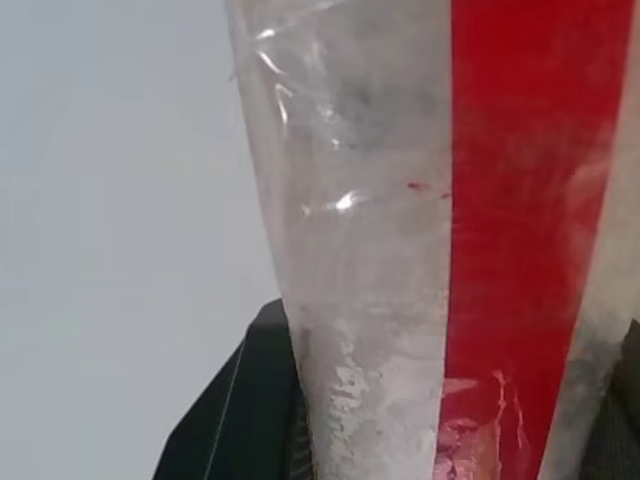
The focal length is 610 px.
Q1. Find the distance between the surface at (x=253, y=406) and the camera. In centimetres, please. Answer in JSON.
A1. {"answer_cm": 6.7}

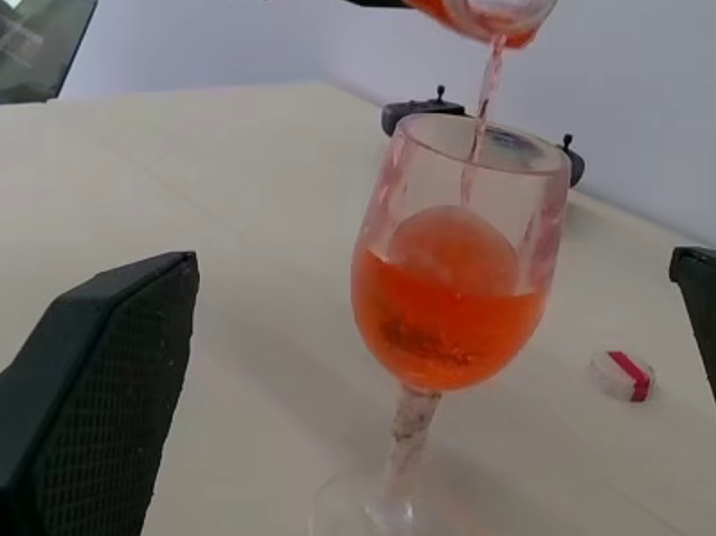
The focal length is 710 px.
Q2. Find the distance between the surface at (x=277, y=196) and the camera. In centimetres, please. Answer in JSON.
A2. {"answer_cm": 59.4}

